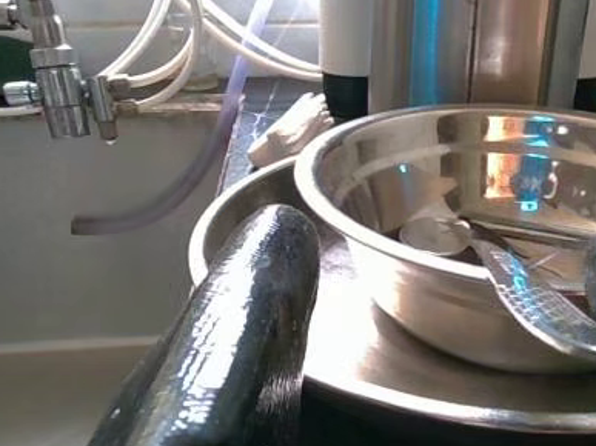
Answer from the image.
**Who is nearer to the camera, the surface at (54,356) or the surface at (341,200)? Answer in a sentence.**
In the comparison between the surface at (54,356) and the surface at (341,200), the closer to the camera is the surface at (341,200).

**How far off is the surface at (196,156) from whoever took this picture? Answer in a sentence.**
From the lens, the surface at (196,156) is about 50.8 cm away.

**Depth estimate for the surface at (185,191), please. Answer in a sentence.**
Looking through the camera, the surface at (185,191) is about 51.8 cm away.

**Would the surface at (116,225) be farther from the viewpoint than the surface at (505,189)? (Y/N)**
Y

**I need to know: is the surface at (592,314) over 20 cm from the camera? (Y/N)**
N

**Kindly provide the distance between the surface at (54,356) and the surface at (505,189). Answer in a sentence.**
The real-world distance between the surface at (54,356) and the surface at (505,189) is approximately 48.6 cm.

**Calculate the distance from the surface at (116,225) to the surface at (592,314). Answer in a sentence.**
The distance of the surface at (116,225) from the surface at (592,314) is about 48.4 cm.

